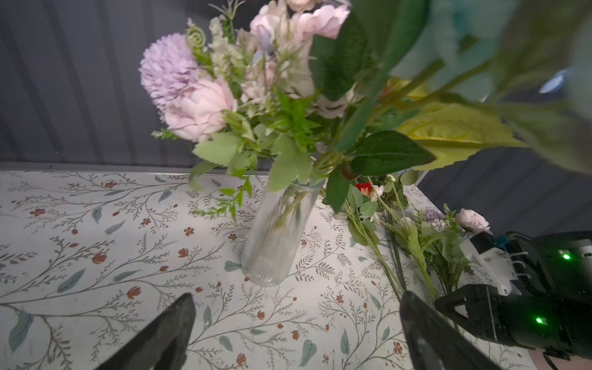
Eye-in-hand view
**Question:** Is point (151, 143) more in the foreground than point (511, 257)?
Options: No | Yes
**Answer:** No

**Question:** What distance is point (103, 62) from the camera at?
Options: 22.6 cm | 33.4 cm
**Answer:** 33.4 cm

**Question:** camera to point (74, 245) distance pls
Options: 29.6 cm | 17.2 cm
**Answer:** 29.6 cm

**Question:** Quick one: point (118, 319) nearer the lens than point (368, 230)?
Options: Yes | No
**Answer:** Yes

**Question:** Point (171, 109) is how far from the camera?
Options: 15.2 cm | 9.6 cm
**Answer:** 15.2 cm

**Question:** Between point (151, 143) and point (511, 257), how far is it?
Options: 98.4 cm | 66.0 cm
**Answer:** 66.0 cm

